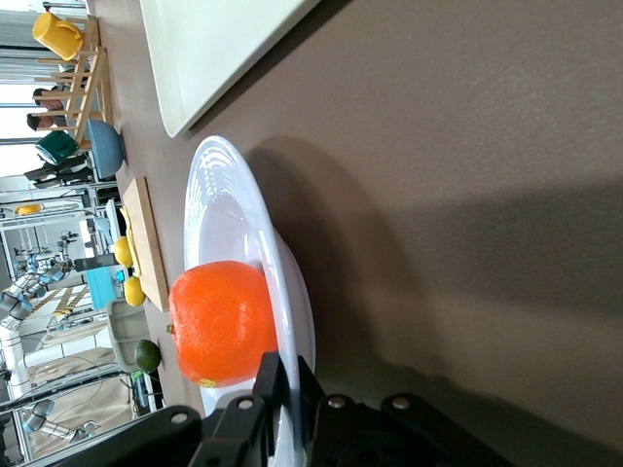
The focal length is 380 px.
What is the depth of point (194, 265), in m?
0.282
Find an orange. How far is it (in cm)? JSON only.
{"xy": [219, 301], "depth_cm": 18.5}
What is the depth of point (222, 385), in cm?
18.9
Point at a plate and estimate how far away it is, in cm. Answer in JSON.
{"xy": [228, 226], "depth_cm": 24.1}
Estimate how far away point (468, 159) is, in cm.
10.9
